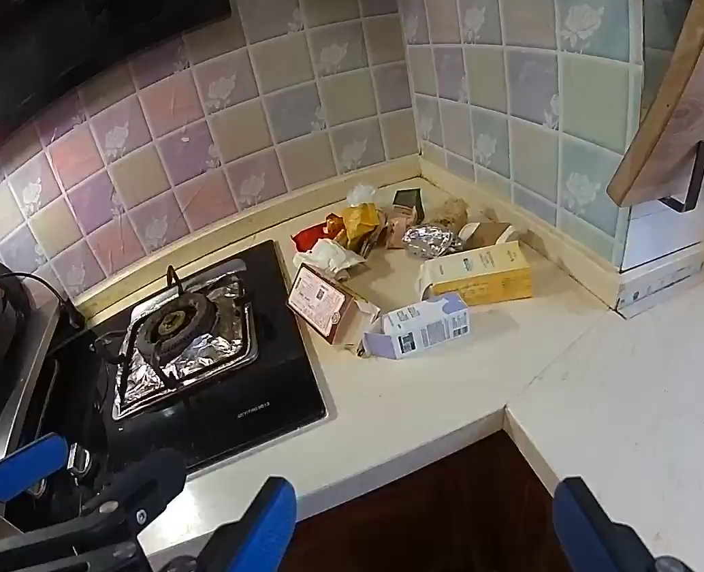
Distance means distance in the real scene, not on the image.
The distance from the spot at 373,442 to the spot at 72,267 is 69.5 cm.
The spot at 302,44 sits 63.8 cm from the camera.
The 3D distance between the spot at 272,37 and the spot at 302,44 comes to 5.4 cm.
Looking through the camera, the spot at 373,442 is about 35.0 cm away.
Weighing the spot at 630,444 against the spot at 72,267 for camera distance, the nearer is the spot at 630,444.
